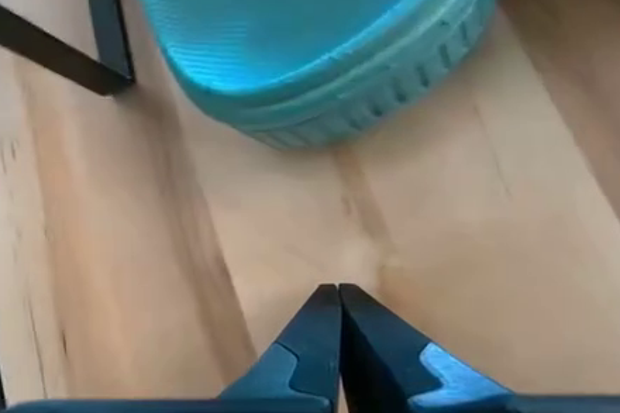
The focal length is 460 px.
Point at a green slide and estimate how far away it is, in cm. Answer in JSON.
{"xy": [320, 41], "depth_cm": 8.6}
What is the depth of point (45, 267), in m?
0.148
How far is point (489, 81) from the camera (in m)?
0.104
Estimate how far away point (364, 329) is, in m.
0.081
